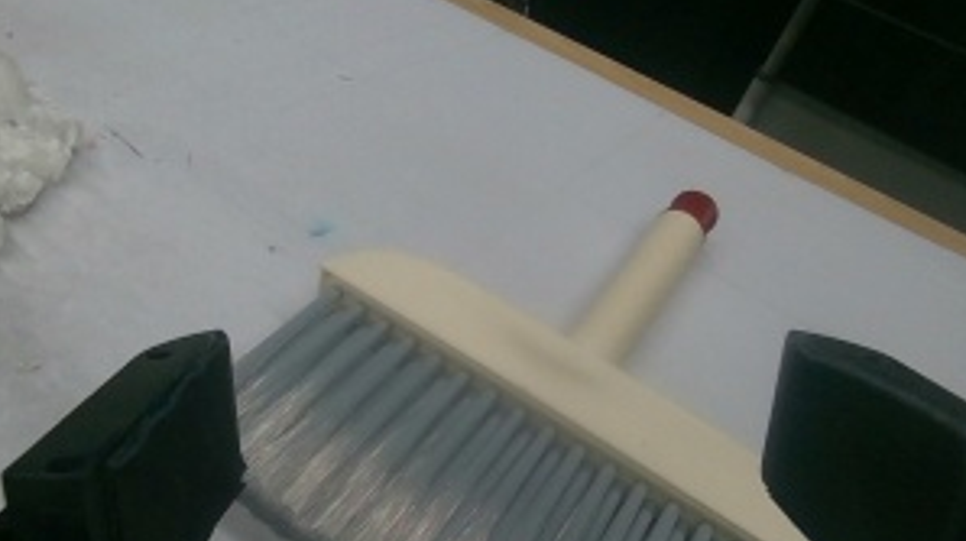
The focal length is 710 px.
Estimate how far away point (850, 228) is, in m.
0.385
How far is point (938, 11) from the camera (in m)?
1.301
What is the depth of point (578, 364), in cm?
22.1
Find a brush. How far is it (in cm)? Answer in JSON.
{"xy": [536, 510], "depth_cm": 18.5}
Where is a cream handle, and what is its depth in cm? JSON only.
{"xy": [630, 299], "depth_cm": 26.8}
